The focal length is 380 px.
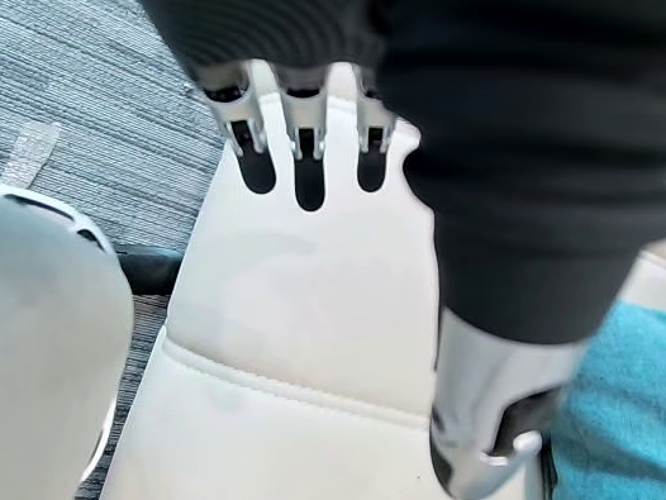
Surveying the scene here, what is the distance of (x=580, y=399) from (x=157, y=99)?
0.66 m

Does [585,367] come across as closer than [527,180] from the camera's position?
No

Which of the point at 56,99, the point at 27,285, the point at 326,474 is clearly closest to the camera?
the point at 27,285

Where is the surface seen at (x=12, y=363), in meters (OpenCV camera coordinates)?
(-0.123, 0.044, 0.150)

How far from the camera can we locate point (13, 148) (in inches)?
21.33

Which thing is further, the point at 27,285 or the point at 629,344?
the point at 629,344

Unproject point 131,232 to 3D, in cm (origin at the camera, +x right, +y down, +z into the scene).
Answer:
(-29.5, -2.6, 57.6)

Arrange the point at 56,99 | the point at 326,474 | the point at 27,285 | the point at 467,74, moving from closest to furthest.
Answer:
the point at 467,74 → the point at 27,285 → the point at 326,474 → the point at 56,99

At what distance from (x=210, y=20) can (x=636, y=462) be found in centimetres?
31.4

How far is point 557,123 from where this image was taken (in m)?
0.05

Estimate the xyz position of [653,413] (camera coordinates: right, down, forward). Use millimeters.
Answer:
(206, 104, 231)

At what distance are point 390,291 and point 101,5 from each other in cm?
64.5

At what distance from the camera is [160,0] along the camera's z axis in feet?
0.23

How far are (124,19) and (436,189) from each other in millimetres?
719

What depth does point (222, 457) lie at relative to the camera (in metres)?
0.22

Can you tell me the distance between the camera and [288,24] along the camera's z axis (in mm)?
70

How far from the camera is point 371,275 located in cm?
24.9

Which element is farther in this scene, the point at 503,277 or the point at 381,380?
the point at 381,380

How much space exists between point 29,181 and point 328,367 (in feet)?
1.77

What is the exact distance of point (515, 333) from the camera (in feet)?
0.20

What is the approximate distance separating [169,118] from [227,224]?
17.26 inches

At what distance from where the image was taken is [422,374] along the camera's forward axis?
24.7 cm

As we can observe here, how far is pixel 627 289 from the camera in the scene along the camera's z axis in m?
0.33
